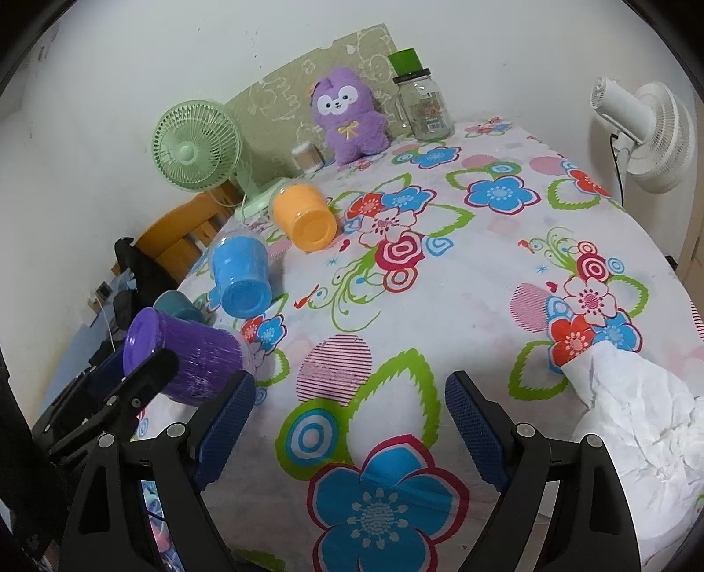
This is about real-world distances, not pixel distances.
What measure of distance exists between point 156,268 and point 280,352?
3.371ft

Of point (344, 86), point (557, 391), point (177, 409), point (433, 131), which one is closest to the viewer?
point (557, 391)

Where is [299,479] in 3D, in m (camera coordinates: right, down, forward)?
(-0.030, 0.106, 0.134)

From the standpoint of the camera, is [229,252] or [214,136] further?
[214,136]

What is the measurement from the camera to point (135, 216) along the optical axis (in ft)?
2.61

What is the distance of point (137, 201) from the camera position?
745mm

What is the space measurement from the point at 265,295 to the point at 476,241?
20.3 cm

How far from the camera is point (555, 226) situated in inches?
6.76

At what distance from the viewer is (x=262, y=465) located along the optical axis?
0.15 m

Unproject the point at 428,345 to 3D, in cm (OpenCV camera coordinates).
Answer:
(4.9, 2.8, 16.3)

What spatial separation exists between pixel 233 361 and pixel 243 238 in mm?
158

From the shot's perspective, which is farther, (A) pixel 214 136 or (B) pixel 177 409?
(A) pixel 214 136

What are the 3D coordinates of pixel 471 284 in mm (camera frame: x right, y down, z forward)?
(86, -12, 178)

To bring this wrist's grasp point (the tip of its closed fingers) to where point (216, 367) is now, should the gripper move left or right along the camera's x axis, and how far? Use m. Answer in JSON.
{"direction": "left", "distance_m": 0.089}

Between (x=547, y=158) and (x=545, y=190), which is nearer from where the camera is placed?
(x=545, y=190)

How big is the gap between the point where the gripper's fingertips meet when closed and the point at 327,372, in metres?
0.06

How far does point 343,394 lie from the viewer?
6.52 inches

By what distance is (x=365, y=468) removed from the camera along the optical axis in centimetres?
12.5

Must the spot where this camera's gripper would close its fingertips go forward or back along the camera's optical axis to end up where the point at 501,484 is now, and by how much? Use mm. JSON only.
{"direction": "back", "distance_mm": 74}

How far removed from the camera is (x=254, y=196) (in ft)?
1.97

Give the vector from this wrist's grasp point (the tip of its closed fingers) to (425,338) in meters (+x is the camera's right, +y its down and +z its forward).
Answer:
(0.047, -0.013, 0.038)

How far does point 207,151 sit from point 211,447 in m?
0.56

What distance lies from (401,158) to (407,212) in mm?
205

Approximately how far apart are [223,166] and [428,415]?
57.1 cm

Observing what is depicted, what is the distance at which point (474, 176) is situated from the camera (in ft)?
0.91

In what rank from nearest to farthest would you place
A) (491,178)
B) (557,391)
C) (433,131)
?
(557,391)
(491,178)
(433,131)

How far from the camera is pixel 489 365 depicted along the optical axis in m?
0.14
